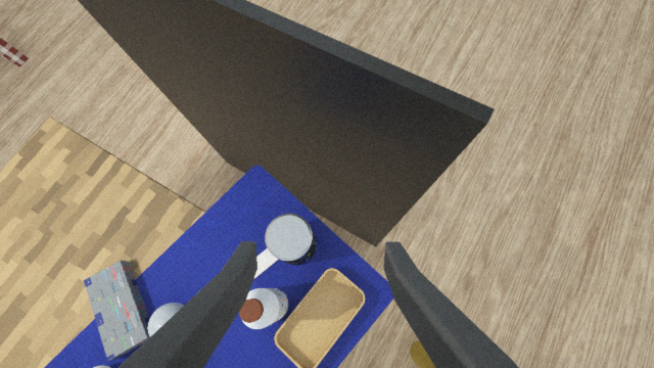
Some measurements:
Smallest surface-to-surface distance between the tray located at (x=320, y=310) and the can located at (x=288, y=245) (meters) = 0.035
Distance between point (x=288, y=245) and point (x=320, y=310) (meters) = 0.151
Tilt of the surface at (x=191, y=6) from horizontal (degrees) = 90
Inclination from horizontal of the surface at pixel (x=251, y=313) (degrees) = 1
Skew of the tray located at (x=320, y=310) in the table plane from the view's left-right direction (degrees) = 50
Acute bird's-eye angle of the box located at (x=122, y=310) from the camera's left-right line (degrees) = 60
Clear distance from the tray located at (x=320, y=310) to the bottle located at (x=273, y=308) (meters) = 0.009
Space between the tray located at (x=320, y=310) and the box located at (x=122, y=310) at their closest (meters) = 0.214
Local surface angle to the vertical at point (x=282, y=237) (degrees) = 90
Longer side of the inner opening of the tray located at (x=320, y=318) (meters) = 0.151
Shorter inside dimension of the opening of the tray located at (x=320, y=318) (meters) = 0.077
